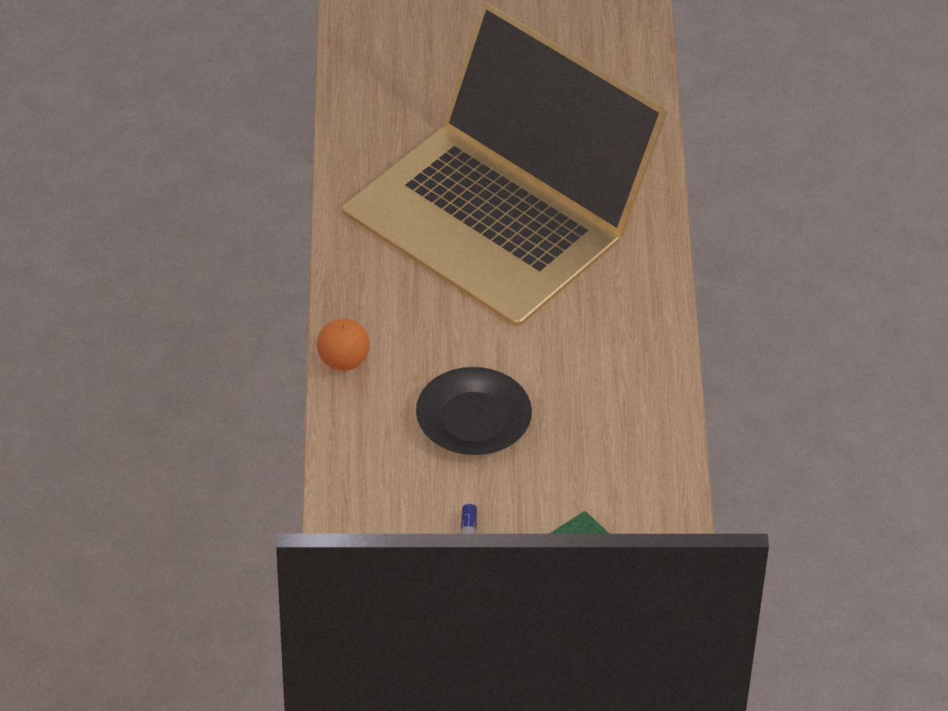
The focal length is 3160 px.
Operator: The plate at (x=473, y=411) — depth in m?
Robot: About 4.42 m.
Operator: The laptop at (x=517, y=171) from point (x=299, y=206), distance in m?
Robot: Best guess: 1.29 m.
Operator: please estimate depth for the laptop at (x=517, y=171)
Use m.
Robot: Around 4.72 m.
Operator: What depth would a depth sensor at the camera report for point (x=598, y=148) in m?
Robot: Maybe 4.63 m.
Operator: what is distance of point (x=803, y=643) to the camera
Use m.
Robot: Somewhere near 5.29 m.
Operator: what is distance of point (x=754, y=517) to the camera
Use m.
Robot: Estimated at 5.47 m.
